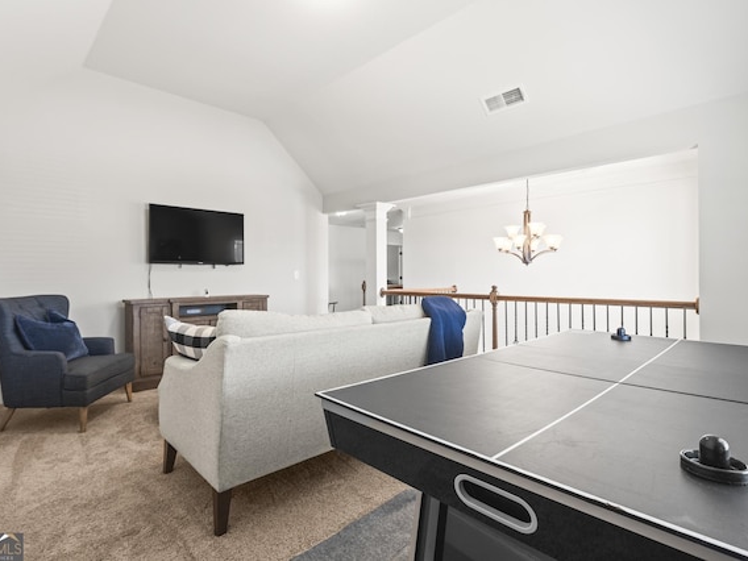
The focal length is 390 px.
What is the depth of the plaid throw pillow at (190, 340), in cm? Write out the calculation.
Edge pixels: (164, 325), (216, 337)
Real span: about 28.0 cm
Span in the image = sqrt((216 - 164)^2 + (337 - 325)^2) = 53 px
Depth = focal length * real span / span in the image = 390 * 28.0 / 53 = 206.0 cm
